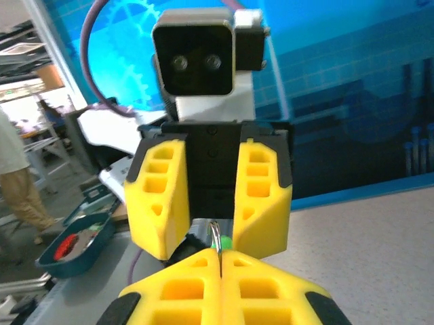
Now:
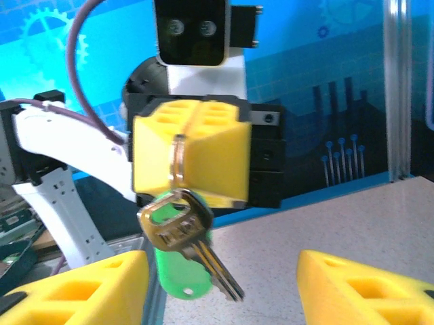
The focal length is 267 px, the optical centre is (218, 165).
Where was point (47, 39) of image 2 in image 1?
[129, 26]
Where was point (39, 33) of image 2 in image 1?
[122, 20]
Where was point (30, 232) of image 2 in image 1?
[108, 204]
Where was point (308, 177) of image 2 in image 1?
[386, 165]
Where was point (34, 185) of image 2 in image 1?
moved
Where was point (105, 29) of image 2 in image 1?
hidden
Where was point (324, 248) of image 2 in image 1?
[409, 244]
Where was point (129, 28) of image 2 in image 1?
hidden
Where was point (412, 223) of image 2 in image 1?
out of view
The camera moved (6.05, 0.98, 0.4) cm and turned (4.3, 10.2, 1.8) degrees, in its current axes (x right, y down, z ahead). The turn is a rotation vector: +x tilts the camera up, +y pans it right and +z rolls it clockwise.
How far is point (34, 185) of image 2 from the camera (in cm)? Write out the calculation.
Match in image 1: it moved, so can't triangulate
Depth ≈ 36.8 cm
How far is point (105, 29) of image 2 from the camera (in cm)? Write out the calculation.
Match in image 1: hidden, so can't triangulate
Depth ≈ 62.3 cm
